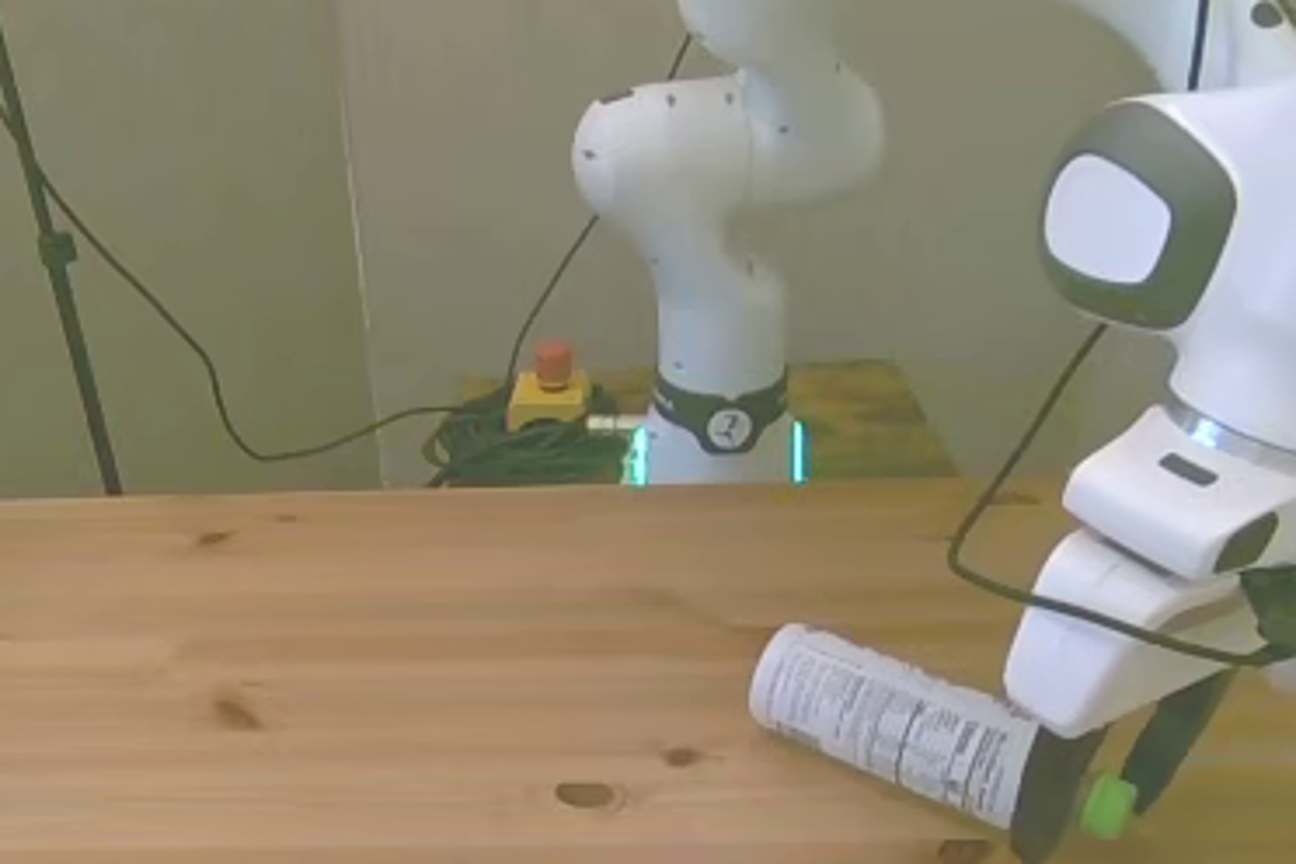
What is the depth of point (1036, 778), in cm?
60.6
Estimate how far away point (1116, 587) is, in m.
0.517
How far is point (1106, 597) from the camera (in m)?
0.518
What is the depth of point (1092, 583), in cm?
52.3
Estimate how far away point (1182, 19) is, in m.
0.649
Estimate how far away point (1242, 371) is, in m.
0.514
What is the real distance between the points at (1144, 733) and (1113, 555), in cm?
18.0
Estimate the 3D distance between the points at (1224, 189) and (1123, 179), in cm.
4.0
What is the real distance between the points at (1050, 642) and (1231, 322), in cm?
13.8
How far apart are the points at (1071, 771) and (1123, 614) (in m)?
0.102
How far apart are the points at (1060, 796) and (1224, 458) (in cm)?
16.3
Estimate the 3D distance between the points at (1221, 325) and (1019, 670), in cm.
15.2
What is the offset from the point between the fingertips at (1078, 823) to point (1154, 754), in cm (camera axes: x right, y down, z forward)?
3.9, -3.3, 0.4
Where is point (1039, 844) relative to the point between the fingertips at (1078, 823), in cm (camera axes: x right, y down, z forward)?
-3.3, 0.3, -3.9
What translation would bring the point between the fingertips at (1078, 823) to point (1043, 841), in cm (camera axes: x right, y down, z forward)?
-3.3, 0.1, -4.2
